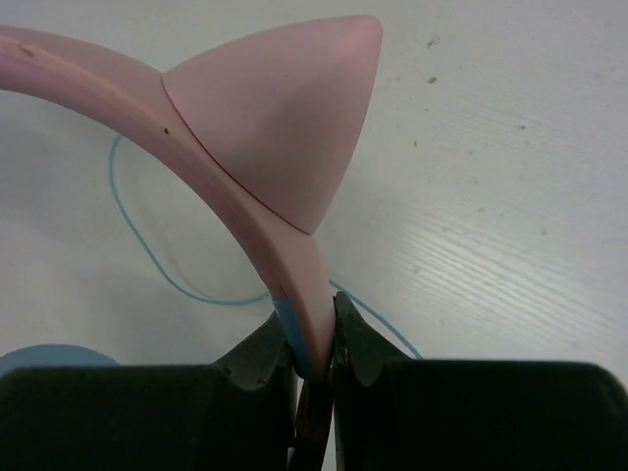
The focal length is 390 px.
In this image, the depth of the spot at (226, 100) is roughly 7.8 cm.
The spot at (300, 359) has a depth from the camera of 9.4 cm.
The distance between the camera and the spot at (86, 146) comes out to 31.9 cm.
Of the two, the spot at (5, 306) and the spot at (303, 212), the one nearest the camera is the spot at (303, 212).
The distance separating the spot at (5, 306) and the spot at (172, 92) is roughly 36.2 cm.
